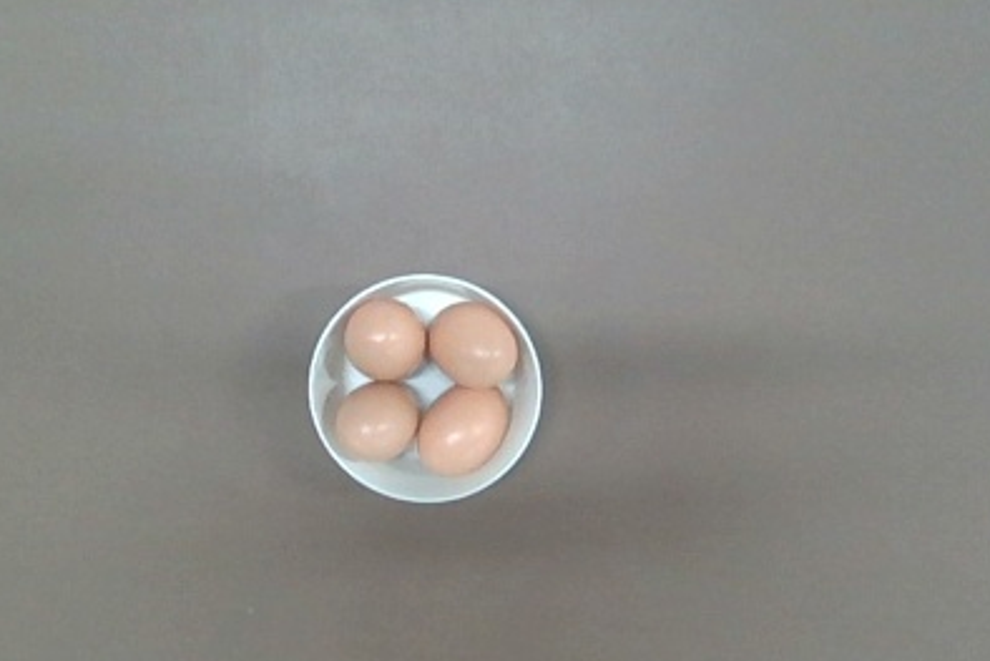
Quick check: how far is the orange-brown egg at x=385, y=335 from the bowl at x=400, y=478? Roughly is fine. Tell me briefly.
80 mm

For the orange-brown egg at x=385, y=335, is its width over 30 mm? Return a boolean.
true

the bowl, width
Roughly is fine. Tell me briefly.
I'd estimate 120 mm.

